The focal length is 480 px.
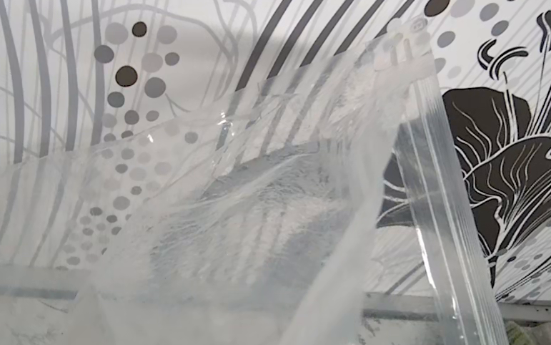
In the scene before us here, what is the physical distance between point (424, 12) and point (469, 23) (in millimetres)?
36

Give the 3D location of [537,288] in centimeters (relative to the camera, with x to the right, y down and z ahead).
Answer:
(31.5, 13.6, 66.4)

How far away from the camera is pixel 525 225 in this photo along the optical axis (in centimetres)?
55.1

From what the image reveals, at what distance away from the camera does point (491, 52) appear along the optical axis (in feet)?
1.212

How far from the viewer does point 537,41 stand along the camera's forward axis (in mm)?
371

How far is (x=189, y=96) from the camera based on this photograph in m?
0.334

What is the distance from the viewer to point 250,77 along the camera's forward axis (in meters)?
0.336

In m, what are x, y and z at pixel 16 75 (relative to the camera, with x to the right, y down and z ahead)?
(-0.168, -0.059, 0.289)

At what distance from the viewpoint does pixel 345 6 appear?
31.3 centimetres

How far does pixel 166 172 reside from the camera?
0.381 m

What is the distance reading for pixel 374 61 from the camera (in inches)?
13.72

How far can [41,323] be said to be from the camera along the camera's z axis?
0.386 metres

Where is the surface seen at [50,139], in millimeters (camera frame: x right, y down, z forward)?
(-166, -22, 332)

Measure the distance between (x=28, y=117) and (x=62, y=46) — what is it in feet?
0.206
